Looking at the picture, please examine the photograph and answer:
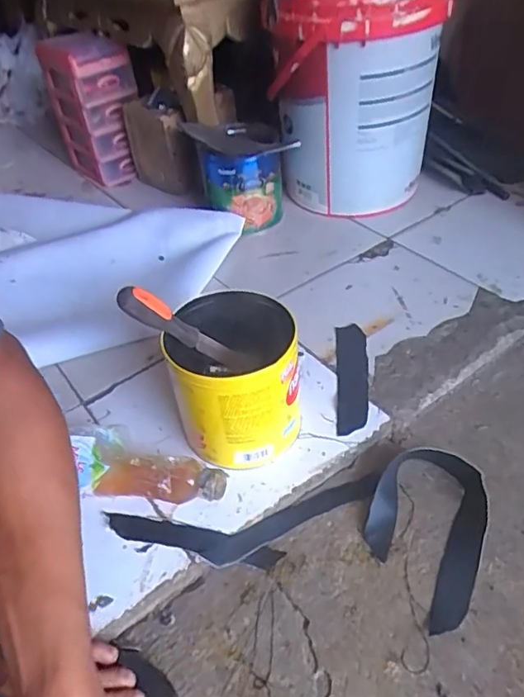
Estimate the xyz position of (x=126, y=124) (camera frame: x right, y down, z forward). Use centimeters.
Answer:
(-27.9, -46.3, 113.7)

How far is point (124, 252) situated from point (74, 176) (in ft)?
1.412

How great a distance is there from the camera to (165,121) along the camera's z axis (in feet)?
3.492

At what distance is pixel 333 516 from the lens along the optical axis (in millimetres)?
619

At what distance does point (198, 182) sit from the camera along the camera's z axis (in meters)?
1.127

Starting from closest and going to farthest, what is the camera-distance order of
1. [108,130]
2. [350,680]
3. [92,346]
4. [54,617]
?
[54,617]
[350,680]
[92,346]
[108,130]

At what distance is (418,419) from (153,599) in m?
0.383

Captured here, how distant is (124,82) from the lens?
1128 millimetres

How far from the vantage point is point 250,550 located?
1.923 feet

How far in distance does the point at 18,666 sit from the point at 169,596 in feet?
0.961

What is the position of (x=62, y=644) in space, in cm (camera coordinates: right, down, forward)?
(-10.6, 15.8, 29.3)

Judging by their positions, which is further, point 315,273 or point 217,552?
point 315,273

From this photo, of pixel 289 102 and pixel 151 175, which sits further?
pixel 151 175

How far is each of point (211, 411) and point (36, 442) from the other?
0.831 feet

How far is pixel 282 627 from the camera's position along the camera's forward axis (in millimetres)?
534

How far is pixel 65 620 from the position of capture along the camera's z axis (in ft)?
0.991

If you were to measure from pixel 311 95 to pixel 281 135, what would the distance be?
0.410 ft

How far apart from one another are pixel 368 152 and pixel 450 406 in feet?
1.545

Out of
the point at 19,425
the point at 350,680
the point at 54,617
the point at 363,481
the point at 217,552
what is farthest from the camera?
the point at 363,481

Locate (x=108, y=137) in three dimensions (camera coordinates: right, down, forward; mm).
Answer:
(-321, -442, 1153)

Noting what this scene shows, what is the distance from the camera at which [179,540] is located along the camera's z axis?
0.598 meters

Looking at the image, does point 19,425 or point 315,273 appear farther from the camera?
point 315,273

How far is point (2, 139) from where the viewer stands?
150.5cm
